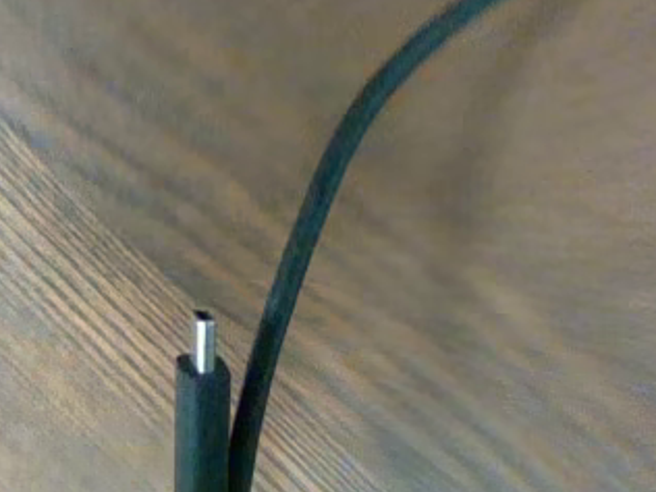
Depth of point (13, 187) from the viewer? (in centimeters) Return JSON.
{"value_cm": 11.7}
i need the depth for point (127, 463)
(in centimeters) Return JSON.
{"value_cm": 12.1}
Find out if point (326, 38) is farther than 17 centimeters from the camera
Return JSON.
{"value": false}
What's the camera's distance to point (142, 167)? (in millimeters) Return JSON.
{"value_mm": 120}
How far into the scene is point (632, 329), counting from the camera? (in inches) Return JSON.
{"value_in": 5.1}
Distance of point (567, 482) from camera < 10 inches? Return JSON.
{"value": true}
